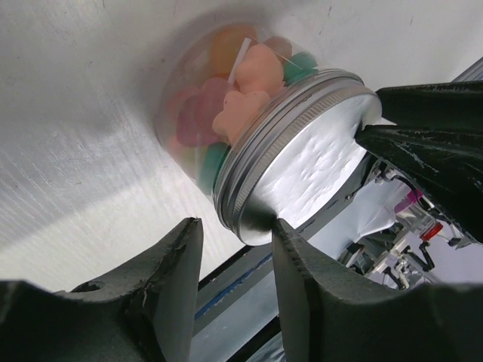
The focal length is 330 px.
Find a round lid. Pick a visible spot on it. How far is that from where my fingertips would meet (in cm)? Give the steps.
Where the fingertips would meet: at (236, 224), depth ≈ 14.9 cm
Round lid: at (293, 158), depth ≈ 11.9 cm
Forward = object depth − fingertip depth = 11.9 − 14.9 = -3.0 cm
Right of the fingertips ≈ 2.1 cm
Down from the fingertips ≈ -2.8 cm
Total distance = √(forward² + right² + down²) = √((-3.0)² + 2.1² + (-2.8)²) = 4.6 cm
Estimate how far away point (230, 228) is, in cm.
12.5
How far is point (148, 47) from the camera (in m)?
0.12
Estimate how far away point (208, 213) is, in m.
0.24
